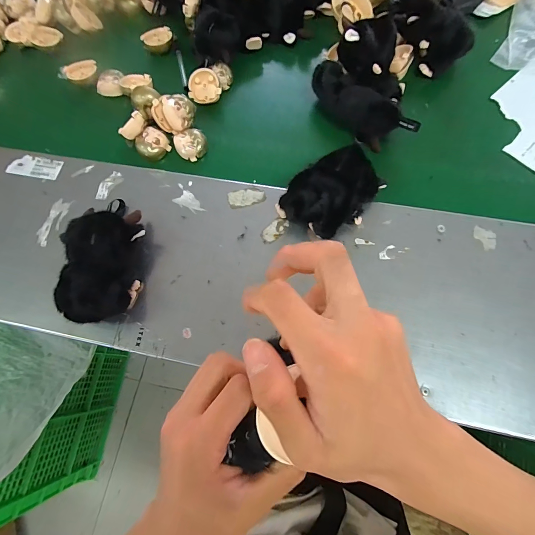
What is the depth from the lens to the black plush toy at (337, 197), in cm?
37.8
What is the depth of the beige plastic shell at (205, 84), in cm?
48.1
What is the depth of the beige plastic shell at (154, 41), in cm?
53.2
